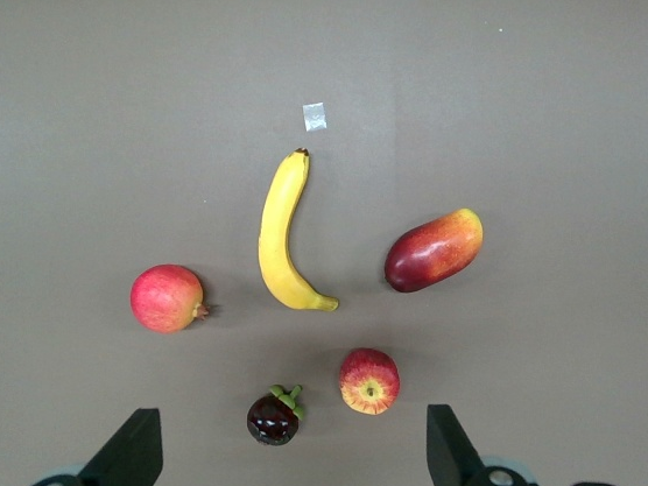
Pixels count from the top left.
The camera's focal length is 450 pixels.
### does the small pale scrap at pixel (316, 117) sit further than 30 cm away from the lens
Yes

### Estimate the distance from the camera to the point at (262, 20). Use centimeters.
50.9

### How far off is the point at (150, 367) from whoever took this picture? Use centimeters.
56.5

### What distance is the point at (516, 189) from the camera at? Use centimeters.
52.0

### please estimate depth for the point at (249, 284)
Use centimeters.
54.7

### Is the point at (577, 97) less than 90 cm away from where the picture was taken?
Yes

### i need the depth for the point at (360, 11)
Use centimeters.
50.4

